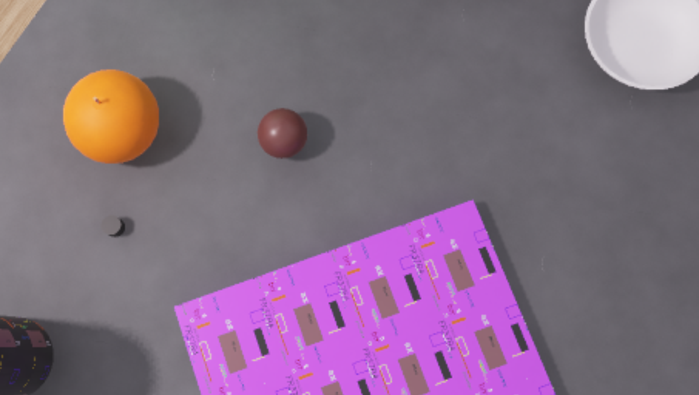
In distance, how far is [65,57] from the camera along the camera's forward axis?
60.1 cm

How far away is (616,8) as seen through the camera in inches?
24.45

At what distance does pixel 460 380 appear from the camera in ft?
1.802

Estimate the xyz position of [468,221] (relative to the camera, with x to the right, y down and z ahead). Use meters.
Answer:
(0.090, 0.018, 0.573)

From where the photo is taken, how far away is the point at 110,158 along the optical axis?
542 mm

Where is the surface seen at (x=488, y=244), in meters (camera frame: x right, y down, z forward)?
(0.105, 0.036, 0.570)

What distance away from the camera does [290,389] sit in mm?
542

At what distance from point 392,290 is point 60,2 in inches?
14.75

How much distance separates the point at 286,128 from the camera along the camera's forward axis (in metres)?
0.555

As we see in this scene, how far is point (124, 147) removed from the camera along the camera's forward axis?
0.537m

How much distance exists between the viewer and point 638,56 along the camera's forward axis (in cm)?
61.6

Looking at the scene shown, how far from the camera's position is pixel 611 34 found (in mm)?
619

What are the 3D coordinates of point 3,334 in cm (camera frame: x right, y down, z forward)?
(-23.0, 9.1, 46.8)
